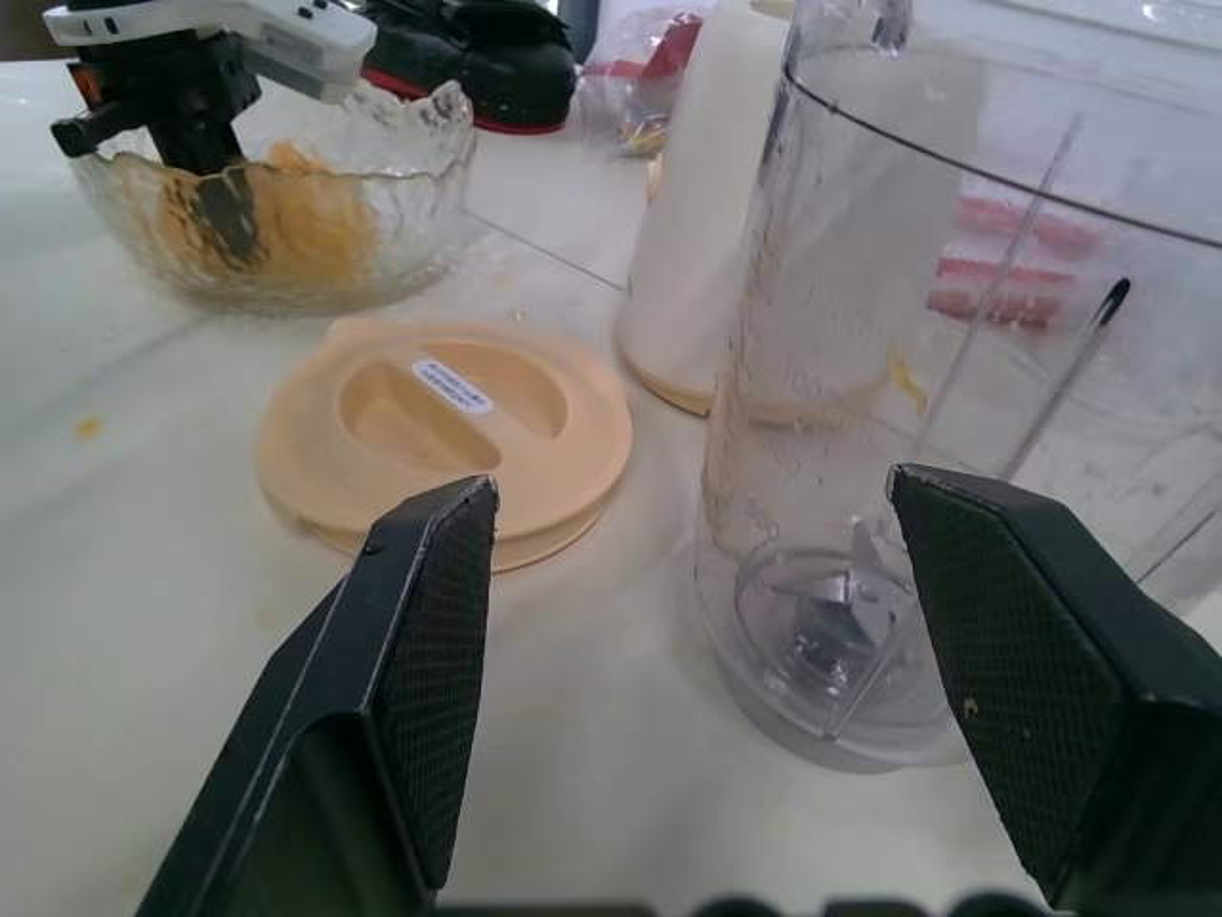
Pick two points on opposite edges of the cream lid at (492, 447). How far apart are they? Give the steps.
Physical size ~ 12.6 cm
Endpoints: (265, 414), (622, 467)
Apparent size = sqrt((622 - 265)**2 + (467 - 414)**2) = 361 px
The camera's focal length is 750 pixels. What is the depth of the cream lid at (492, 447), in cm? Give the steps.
Distance from the camera = focal length * physical size / apparent size = 750 * 12.6 / 361 = 26.2 cm
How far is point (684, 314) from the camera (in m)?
0.310
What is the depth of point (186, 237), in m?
0.316
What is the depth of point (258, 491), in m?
0.255
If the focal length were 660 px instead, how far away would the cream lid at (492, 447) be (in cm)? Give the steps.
Distance from the camera = focal length * physical size / apparent size = 660 * 12.6 / 361 = 23.0 cm
